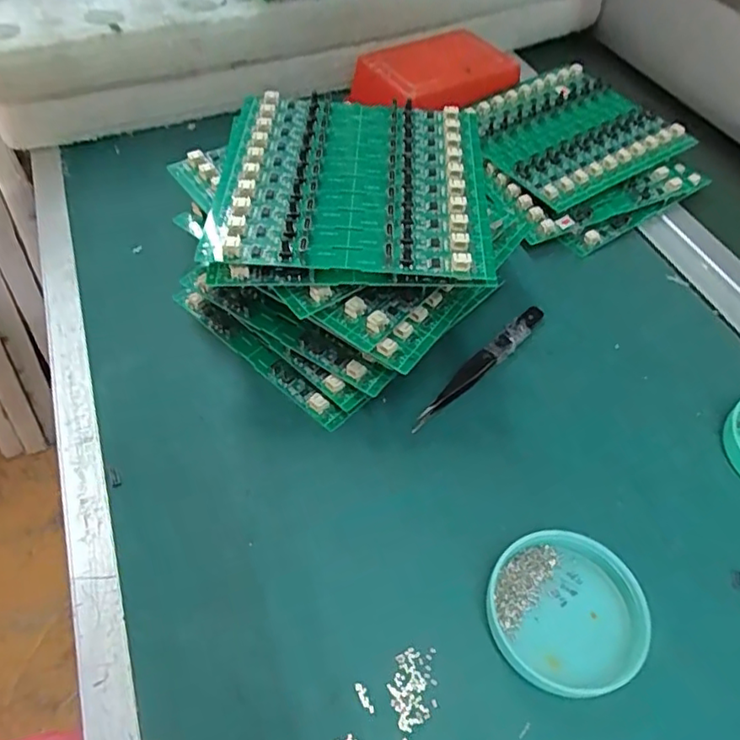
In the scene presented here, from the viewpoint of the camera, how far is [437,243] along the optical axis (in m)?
0.284

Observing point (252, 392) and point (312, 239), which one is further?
point (252, 392)

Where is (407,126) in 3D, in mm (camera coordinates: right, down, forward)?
(21, -139, 342)

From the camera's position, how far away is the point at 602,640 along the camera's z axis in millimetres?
255

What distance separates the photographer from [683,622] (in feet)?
0.847

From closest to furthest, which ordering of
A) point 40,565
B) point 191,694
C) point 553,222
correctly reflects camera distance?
point 191,694, point 553,222, point 40,565

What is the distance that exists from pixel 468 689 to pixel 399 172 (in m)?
0.244

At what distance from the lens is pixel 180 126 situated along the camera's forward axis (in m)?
0.496

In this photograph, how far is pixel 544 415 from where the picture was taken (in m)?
0.324

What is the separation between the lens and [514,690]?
0.241 metres

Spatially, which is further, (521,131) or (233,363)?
(521,131)

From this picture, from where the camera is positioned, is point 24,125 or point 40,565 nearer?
point 24,125

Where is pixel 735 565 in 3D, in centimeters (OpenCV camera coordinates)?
(16.9, 9.0, 27.6)

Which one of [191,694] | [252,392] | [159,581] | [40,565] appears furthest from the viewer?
[40,565]

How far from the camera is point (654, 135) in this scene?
0.447 m

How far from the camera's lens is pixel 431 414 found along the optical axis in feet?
1.051

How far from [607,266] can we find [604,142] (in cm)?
10.8

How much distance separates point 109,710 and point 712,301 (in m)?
0.399

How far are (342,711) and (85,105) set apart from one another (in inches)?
17.62

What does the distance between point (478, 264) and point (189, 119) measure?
0.342m

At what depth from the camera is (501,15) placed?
21.91 inches

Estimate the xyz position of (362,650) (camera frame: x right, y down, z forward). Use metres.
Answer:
(-0.003, 0.116, 0.248)

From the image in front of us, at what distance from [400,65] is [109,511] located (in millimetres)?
409
